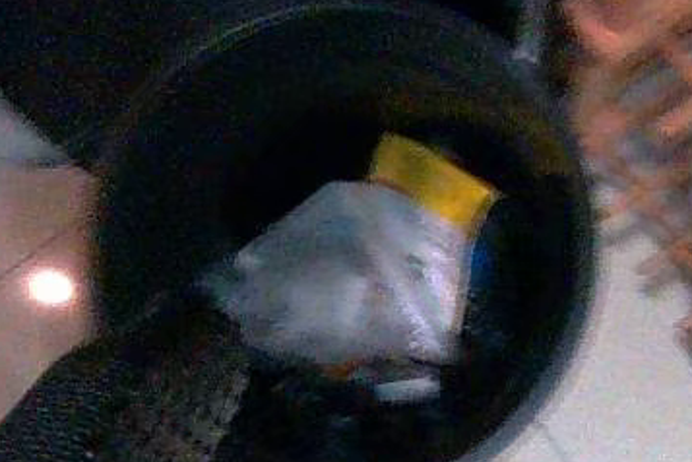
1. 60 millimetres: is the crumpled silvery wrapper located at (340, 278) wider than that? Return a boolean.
True
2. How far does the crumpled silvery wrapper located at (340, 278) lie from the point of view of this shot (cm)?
50.5 centimetres.
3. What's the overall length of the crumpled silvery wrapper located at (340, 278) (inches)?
6.7 inches.
